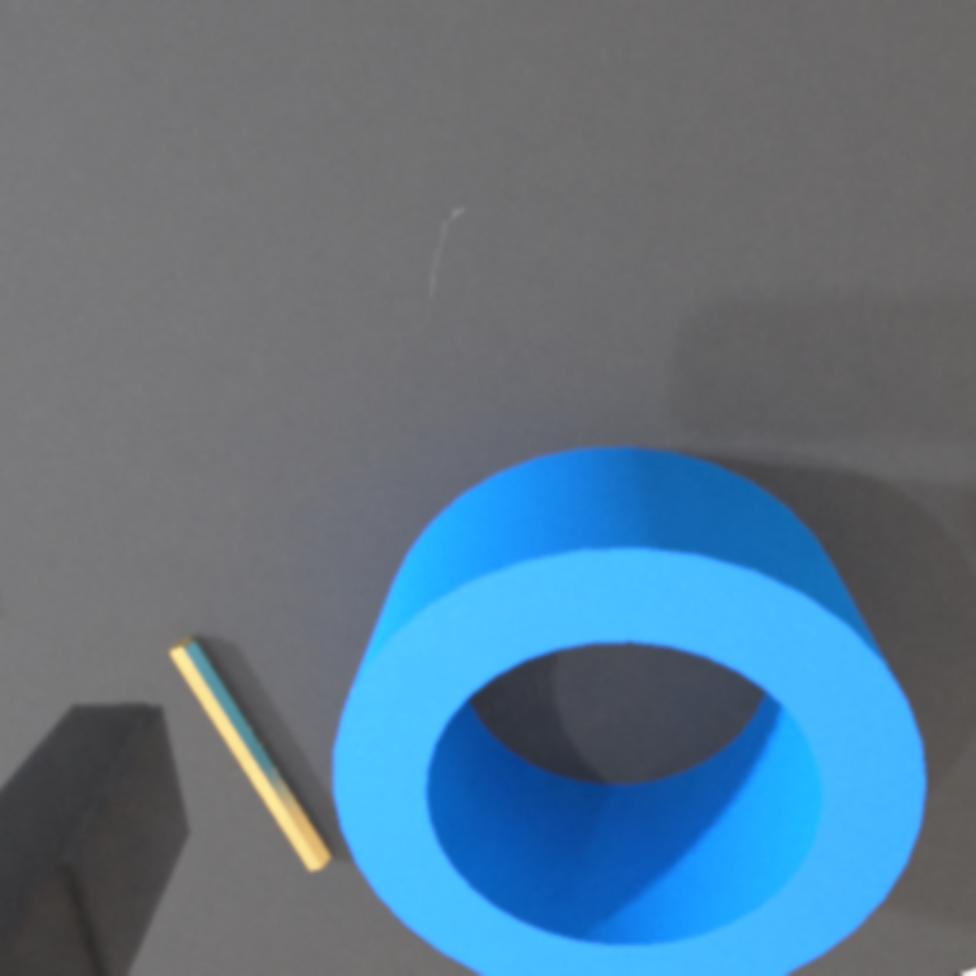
hand lined up w/ point (102, 291) to within 4 centimetres?
=> no
How far does the hand have to reach forward to get level with the roll of tape seen at (651, 850) in cm? No need to be exact. Digits only.
=> 9
Lateral offset, tool tip to the driver bit seen at (250, 751) in cm? No need to be exact.
=> left: 8
I want to know the distance between the gripper fingertips and point (867, 824). (in cm) No need to be exact. Digits only.
=> 11
After going 20 centimetres forward, am I still short of the driver bit seen at (250, 751)?
=> no
Teleop check — nudging the hand 6 centimetres forward, would it still be short of point (817, 397)?
=> yes
